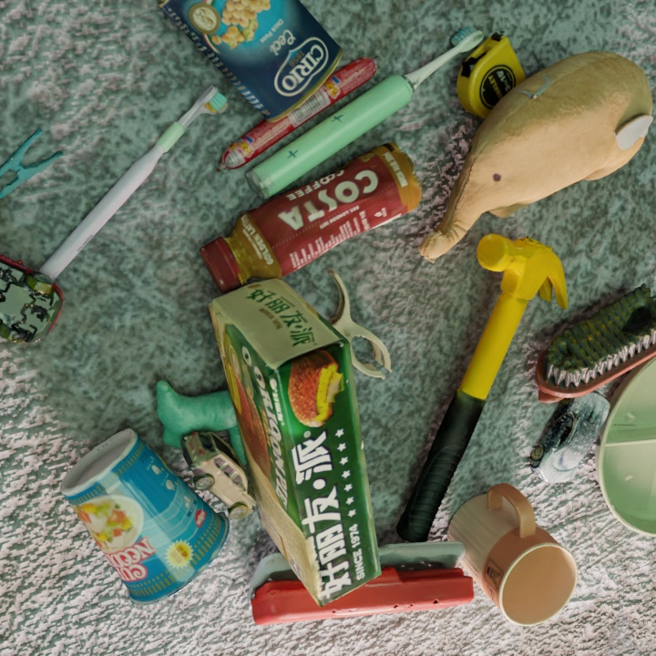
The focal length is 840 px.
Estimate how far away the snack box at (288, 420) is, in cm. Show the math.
Edges: (269, 279), (348, 594)
Actual span ~ 25.0 cm
Span in pixels = sqrt((348 - 269)**2 + (594 - 279)**2) = 325 px
Distance from the camera = focal length * actual span / span in pixels = 840 * 25.0 / 325 = 64.6 cm
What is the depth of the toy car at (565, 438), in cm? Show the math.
Edges: (594, 392), (543, 481)
Actual span ~ 10.2 cm
Span in pixels = sqrt((594 - 543)**2 + (481 - 392)**2) = 103 px
Distance from the camera = focal length * actual span / span in pixels = 840 * 10.2 / 103 = 83.2 cm
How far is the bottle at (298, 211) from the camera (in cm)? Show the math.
Edges: (209, 272), (414, 167)
Actual span ~ 17.8 cm
Span in pixels = sqrt((414 - 209)**2 + (272 - 167)**2) = 230 px
Distance from the camera = focal length * actual span / span in pixels = 840 * 17.8 / 230 = 65.0 cm
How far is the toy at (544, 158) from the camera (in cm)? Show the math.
Edges: (420, 243), (647, 133)
Actual span ~ 20.4 cm
Span in pixels = sqrt((647 - 420)**2 + (243 - 133)**2) = 252 px
Distance from the camera = focal length * actual span / span in pixels = 840 * 20.4 / 252 = 68.0 cm
